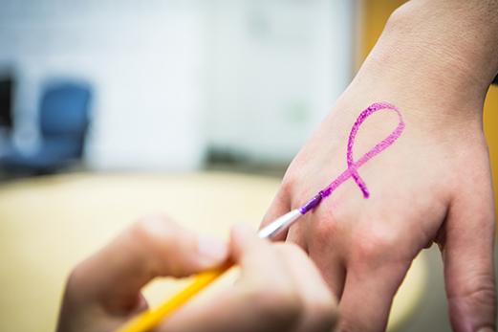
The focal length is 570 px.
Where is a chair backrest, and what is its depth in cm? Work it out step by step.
Pixel: (65, 111)
Endpoints: (58, 138), (73, 83)
Size in pixels = sqrt((73 - 58)^2 + (138 - 83)^2) = 57 px
Physical size: about 38.0 cm
Distance = focal length * physical size / size in pixels = 570 * 38.0 / 57 = 380.0 cm
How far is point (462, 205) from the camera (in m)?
0.734
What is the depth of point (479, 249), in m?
0.728
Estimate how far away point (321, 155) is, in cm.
83.8
